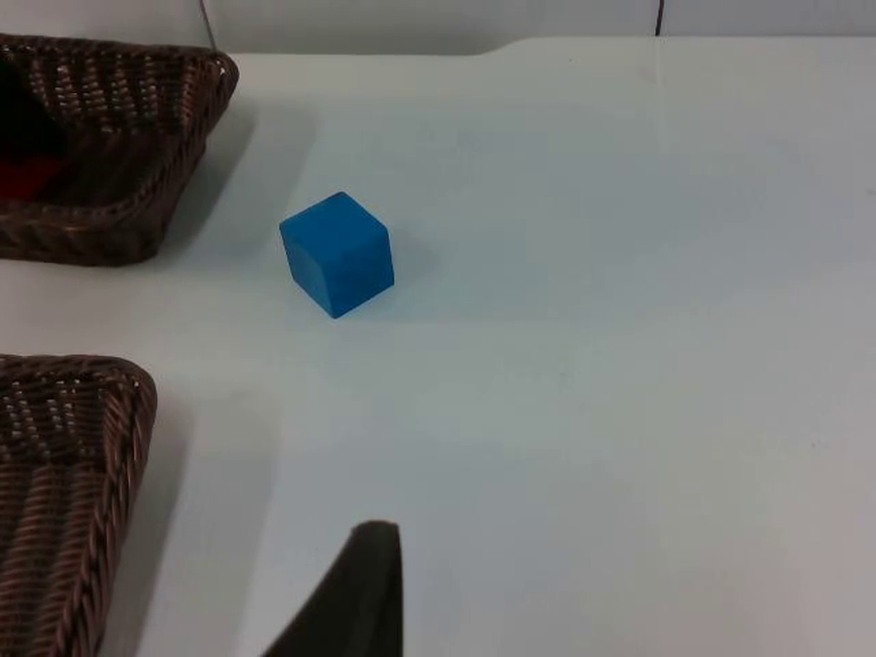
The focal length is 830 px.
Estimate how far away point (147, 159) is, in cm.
62.0
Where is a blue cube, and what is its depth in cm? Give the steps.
Location: (336, 245)
Opposite edges: (312, 206), (366, 299)
Apparent span = √((366 − 312)² + (299 − 206)²) = 108 px
Real span ≈ 6.7 cm
Depth = focal length × real span / apparent span = 830 × 6.7 / 108 = 51.5 cm
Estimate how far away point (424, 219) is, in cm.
58.4
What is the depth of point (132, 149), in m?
0.63
